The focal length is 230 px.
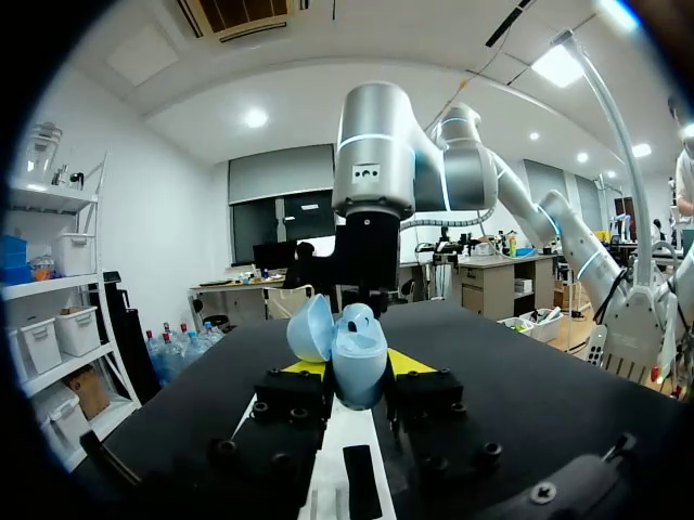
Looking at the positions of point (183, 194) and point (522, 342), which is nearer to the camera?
point (522, 342)

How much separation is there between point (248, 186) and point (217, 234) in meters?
0.813

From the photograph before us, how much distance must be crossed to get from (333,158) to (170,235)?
2.287 meters

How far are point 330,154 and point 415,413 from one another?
3.245 meters

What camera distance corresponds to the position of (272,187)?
2.867 m

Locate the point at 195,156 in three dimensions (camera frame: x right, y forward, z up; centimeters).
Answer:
(-214.3, 220.6, 143.3)

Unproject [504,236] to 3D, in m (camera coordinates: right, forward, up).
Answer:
(1.686, 2.219, 0.322)

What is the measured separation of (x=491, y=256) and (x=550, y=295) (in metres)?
0.782

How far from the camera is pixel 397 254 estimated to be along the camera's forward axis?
0.225 metres

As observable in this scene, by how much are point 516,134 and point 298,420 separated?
142.74 inches

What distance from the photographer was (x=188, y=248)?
218.3cm

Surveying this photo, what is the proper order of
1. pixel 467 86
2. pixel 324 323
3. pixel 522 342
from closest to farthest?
pixel 324 323 < pixel 522 342 < pixel 467 86

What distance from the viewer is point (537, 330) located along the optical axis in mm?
1278

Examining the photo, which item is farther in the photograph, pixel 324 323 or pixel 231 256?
pixel 231 256

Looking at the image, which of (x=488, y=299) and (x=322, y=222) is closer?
(x=488, y=299)

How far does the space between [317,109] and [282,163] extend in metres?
1.107

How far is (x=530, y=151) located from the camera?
2592 mm

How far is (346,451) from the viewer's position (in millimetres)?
129

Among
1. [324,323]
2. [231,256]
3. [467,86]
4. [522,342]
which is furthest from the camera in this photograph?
[231,256]

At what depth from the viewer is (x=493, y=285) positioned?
1.616m

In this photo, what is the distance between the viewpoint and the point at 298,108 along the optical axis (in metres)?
1.880

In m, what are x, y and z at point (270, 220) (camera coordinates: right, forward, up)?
(-1.201, 2.951, 0.611)

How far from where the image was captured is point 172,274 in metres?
1.860
